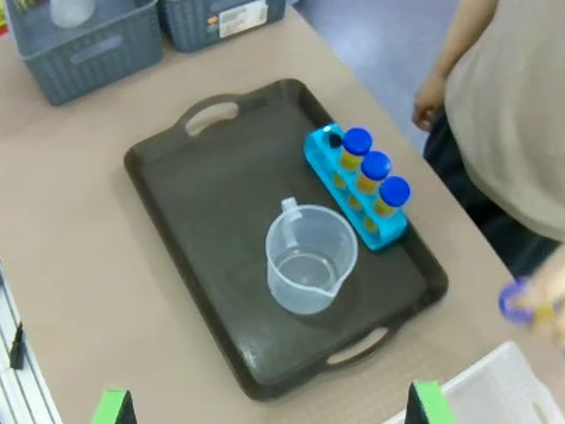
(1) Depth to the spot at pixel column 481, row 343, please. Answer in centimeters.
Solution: Approximately 59.8 centimeters.
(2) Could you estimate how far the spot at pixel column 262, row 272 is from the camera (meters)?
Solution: That's 0.630 meters.
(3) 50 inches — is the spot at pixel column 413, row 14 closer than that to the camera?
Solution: No.
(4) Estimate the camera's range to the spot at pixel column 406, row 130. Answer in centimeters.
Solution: 187.4 centimeters.
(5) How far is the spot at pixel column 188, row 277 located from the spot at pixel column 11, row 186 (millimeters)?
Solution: Around 323 millimeters, point to point.
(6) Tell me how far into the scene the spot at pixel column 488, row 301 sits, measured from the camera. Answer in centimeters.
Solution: Depth: 62.4 centimeters.
